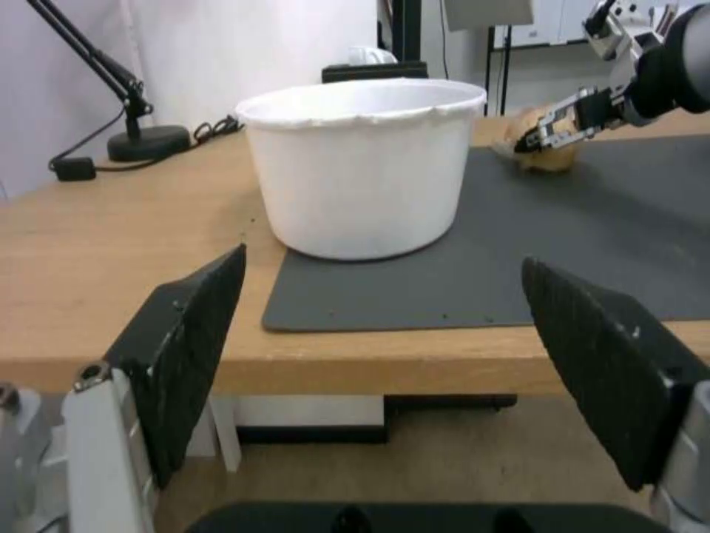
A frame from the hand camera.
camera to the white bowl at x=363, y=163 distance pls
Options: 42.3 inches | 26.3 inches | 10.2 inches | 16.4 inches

10.2 inches

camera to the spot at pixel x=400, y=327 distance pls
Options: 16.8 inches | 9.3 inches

9.3 inches

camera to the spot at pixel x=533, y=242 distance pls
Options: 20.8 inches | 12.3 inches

12.3 inches

